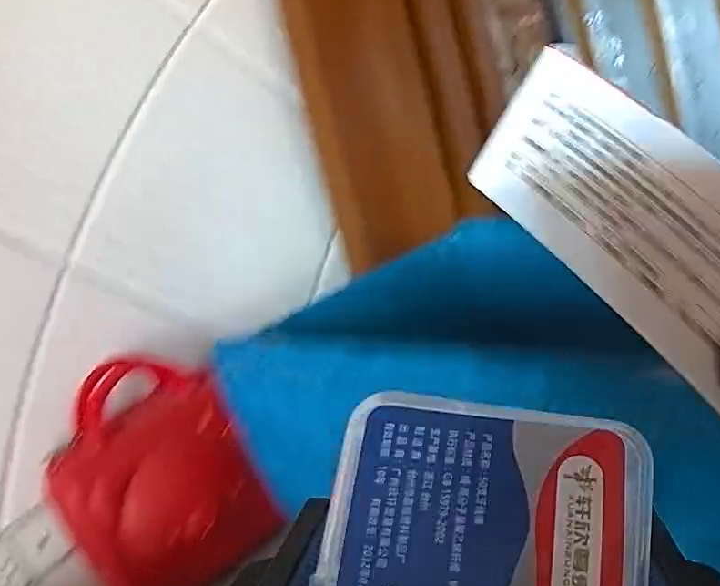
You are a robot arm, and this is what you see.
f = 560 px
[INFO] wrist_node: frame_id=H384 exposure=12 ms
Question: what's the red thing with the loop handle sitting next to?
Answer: It's next to the blue surface, on the pale tiled floor.

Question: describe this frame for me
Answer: A blurry wrist-cam view of a clear-edged plastic box with a printed label at the gripper, with a blue surface, a red item with a loop handle, a white printed box and brown wood on a pale tiled floor.

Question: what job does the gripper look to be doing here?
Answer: Moving a small plastic box

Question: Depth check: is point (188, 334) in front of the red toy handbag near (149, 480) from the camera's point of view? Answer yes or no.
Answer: no

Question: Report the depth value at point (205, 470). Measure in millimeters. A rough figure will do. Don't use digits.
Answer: six hundred twenty-three millimetres

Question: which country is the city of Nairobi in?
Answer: Nairobi is in Kenya.

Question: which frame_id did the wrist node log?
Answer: The logged frame_id is H384.

